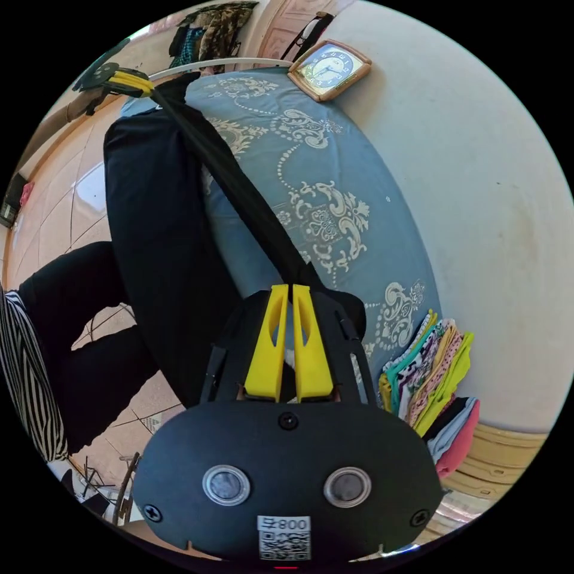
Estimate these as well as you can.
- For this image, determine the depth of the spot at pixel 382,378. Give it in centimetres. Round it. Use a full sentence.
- The distance between the lens and the spot at pixel 382,378 is 40 centimetres.
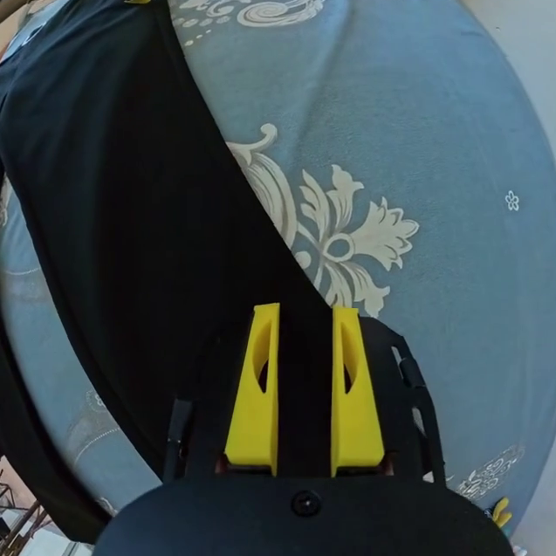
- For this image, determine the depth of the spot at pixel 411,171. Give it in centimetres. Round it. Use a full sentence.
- The distance between the lens and the spot at pixel 411,171 is 17 centimetres.
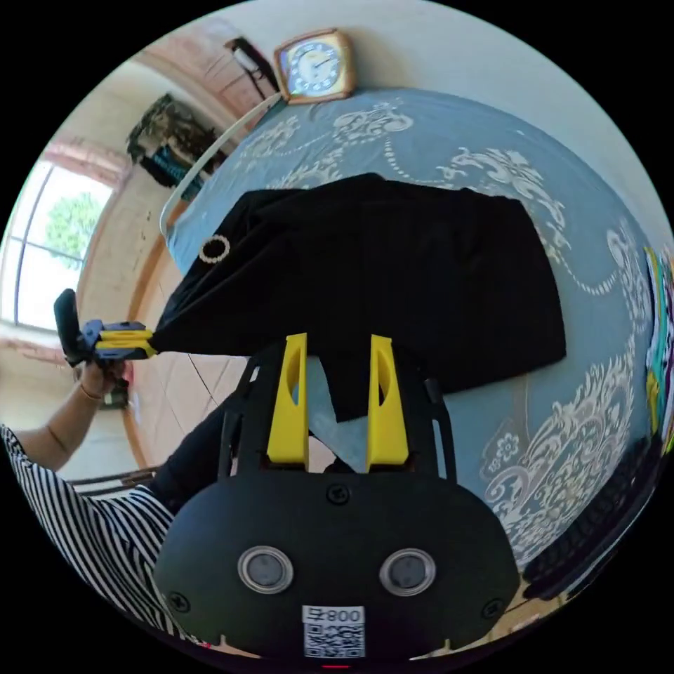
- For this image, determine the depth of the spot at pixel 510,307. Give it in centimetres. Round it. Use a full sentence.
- The distance between the lens and the spot at pixel 510,307 is 19 centimetres.
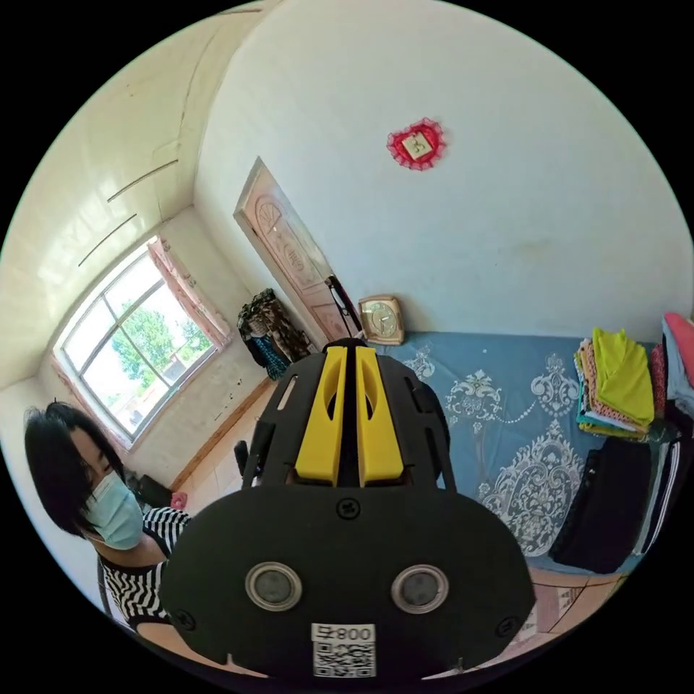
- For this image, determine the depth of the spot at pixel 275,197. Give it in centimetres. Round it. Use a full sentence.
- The distance between the lens and the spot at pixel 275,197 is 136 centimetres.
